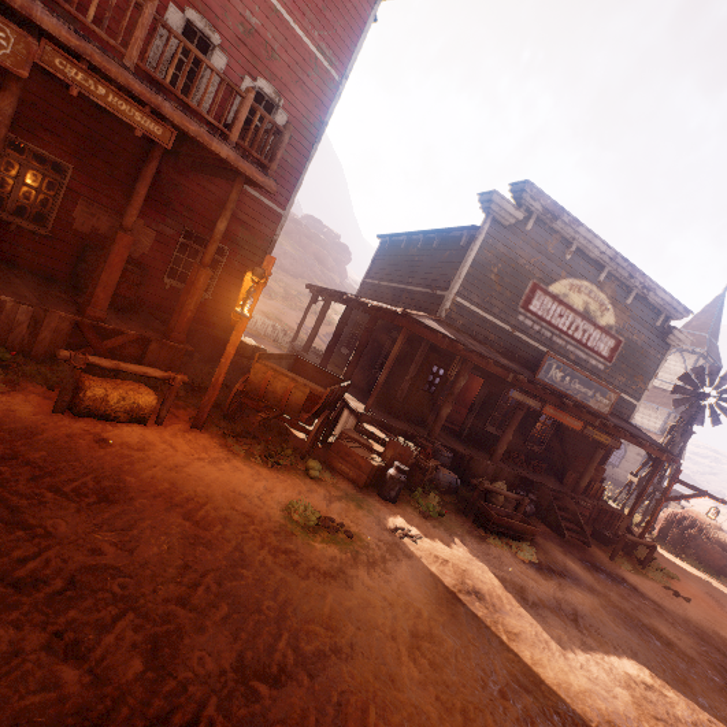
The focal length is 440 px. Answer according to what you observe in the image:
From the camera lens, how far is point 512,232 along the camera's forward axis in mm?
13747

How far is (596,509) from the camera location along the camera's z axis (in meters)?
15.2

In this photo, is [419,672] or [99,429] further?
[99,429]

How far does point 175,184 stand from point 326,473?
25.9 feet

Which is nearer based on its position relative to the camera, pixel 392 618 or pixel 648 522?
pixel 392 618

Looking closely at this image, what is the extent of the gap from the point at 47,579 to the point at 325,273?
2257 inches

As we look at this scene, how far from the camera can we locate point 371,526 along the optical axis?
7337mm

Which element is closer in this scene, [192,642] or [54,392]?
[192,642]

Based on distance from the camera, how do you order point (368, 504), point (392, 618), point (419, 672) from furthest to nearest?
1. point (368, 504)
2. point (392, 618)
3. point (419, 672)

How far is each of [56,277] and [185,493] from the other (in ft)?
23.2

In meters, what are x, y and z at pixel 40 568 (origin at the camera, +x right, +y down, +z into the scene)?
(-2.69, 1.72, 3.56)

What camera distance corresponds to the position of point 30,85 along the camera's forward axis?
27.8 feet

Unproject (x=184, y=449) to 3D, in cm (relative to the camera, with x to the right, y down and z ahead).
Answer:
(-284, 138, 689)

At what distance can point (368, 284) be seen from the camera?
19934 mm

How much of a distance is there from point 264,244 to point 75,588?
11.2m

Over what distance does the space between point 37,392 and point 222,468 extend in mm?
2927

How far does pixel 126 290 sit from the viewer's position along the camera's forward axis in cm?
963

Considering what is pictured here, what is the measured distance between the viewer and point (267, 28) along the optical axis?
1110 centimetres

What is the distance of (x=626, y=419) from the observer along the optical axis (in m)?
17.4

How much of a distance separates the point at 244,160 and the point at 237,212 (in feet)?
13.3

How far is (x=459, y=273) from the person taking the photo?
13.5 meters

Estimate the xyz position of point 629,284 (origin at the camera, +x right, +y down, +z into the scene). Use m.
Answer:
(9.41, -2.77, 15.66)

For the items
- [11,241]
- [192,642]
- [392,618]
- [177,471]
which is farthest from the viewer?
[11,241]
